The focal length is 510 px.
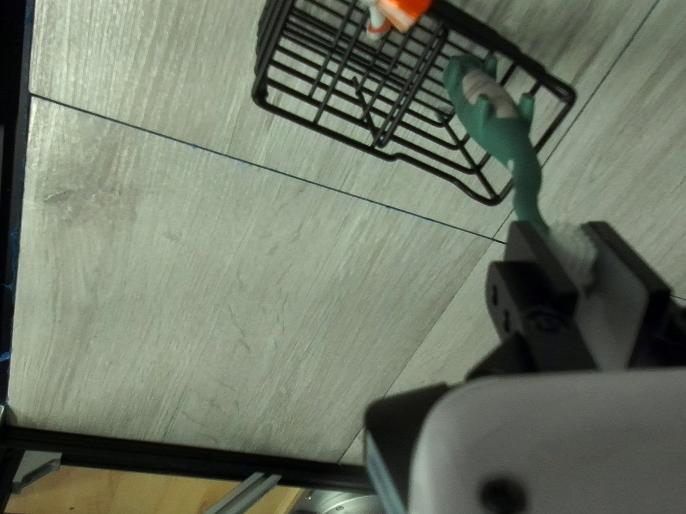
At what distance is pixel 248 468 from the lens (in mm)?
503

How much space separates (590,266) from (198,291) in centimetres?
29.6

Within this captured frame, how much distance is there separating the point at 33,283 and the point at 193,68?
194mm

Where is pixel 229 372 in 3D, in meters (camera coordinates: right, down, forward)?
(-0.095, 0.098, 0.437)

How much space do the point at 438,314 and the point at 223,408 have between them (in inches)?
8.25

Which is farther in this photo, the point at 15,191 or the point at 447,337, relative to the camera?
the point at 447,337

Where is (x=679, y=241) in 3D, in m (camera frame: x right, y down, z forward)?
(0.268, -0.012, 0.402)

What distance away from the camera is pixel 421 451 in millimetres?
77

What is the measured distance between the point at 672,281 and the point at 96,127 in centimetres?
45.0

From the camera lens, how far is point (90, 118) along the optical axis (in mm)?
294

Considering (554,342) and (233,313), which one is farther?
(233,313)

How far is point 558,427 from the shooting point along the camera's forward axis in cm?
7.4

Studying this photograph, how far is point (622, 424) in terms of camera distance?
0.243ft

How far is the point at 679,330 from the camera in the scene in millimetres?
112

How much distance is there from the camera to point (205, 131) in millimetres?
306

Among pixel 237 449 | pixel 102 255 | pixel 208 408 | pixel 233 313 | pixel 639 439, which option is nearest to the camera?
pixel 639 439

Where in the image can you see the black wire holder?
[568,93]

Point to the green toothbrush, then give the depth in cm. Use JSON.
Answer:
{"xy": [508, 139], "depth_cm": 19.5}

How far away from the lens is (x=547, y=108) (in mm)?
319
